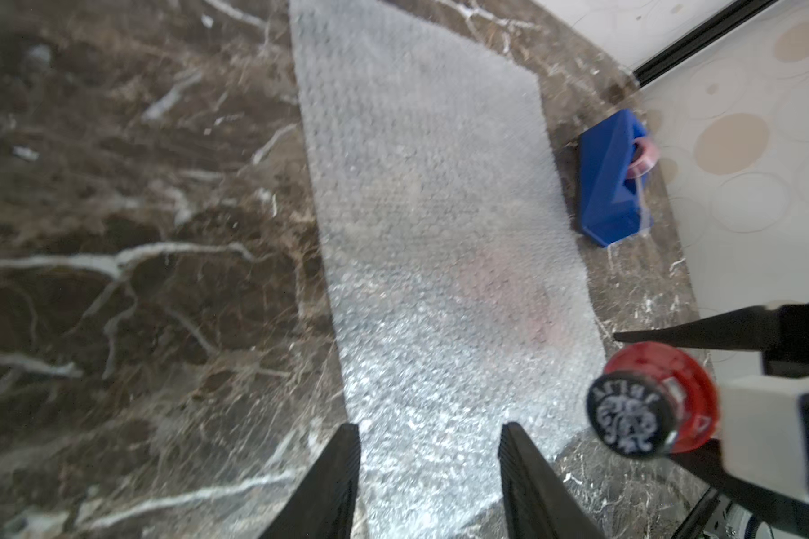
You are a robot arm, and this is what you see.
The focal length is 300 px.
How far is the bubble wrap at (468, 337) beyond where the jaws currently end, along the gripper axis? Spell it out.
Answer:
One hundred forty-three millimetres.
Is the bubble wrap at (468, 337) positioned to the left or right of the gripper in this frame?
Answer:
Right.
